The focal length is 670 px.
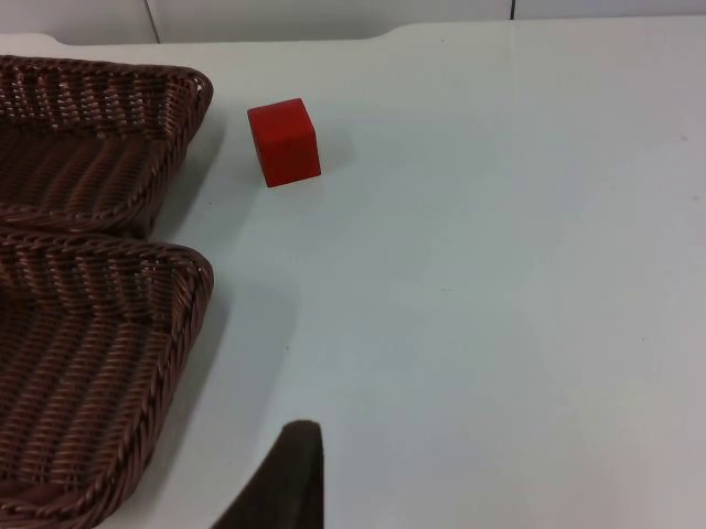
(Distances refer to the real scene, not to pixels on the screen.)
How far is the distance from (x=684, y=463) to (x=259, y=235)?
340 millimetres

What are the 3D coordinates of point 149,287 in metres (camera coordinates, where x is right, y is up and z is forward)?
(-0.139, -0.002, 0.466)

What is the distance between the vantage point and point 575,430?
0.415 meters

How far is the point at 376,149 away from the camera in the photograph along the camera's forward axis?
1.987 ft

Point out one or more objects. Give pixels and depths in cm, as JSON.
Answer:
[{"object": "red cube", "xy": [284, 142], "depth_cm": 55.3}]

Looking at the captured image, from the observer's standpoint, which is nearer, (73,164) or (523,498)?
(523,498)

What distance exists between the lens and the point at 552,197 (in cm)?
54.8

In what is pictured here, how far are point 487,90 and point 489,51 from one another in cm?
6.8

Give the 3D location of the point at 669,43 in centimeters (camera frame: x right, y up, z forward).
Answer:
(31.5, 23.9, 67.4)

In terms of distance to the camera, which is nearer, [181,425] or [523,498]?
[523,498]

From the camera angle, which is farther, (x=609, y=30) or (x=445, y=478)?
(x=609, y=30)

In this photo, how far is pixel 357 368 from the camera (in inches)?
17.95

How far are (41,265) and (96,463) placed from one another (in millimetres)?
152

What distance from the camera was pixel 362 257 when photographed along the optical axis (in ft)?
1.714

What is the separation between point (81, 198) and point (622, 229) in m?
0.438

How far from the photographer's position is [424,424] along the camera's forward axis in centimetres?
42.5

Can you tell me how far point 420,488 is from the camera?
0.399 meters

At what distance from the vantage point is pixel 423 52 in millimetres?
701
